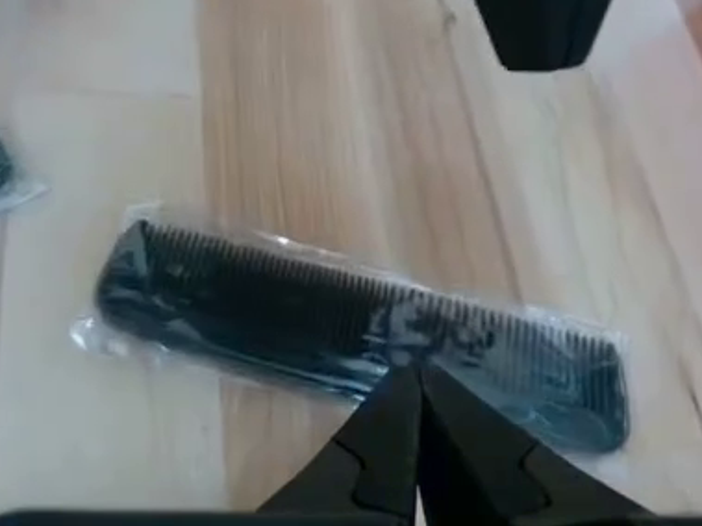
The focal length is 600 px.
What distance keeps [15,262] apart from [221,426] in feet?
0.18

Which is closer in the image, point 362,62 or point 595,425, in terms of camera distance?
point 595,425

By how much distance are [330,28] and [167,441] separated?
12.4cm

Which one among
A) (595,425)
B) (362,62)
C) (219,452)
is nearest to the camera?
(219,452)

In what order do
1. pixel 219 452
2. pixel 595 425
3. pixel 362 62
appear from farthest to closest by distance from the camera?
pixel 362 62 → pixel 595 425 → pixel 219 452

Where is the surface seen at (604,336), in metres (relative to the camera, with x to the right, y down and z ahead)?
(0.066, 0.019, 0.154)

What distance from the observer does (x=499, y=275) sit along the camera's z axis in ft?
0.51

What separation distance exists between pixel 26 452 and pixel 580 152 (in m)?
0.16

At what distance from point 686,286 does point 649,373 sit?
0.106 ft

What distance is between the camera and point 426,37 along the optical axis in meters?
0.19

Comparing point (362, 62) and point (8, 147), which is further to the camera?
point (362, 62)

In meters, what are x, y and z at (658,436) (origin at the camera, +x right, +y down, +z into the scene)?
(0.076, 0.043, 0.145)

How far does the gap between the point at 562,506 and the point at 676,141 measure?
0.17 metres

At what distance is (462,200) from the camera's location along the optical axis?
163 mm

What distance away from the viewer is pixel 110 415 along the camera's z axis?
12.0 cm

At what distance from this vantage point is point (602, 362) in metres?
0.15

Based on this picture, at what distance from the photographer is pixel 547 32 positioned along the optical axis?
8.6cm

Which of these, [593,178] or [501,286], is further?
[593,178]

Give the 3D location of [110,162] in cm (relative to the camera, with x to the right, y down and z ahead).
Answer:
(-5.7, -2.4, 14.4)

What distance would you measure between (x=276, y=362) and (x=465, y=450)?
0.223 feet

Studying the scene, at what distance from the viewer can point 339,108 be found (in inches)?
6.57

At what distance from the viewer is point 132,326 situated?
0.420ft

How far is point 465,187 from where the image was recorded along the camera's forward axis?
16.5 centimetres
